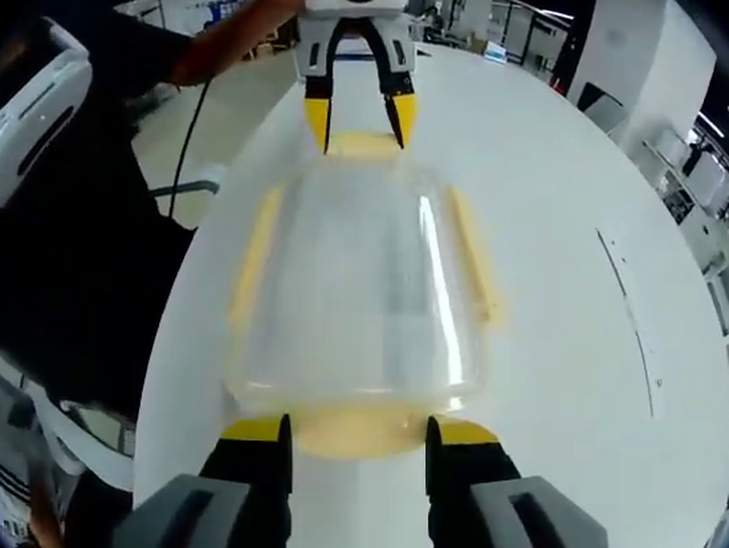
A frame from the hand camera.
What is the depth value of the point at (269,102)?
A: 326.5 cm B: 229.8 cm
B
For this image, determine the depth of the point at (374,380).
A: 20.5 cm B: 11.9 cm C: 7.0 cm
A
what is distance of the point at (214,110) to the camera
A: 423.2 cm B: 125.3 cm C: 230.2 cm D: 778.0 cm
C
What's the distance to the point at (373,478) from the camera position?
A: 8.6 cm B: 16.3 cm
B
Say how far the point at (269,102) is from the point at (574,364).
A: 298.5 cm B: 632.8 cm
A
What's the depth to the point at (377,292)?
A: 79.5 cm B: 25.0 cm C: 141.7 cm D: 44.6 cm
B
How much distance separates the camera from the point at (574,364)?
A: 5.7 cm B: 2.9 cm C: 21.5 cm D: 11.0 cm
C
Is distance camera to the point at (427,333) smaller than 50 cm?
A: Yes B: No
A
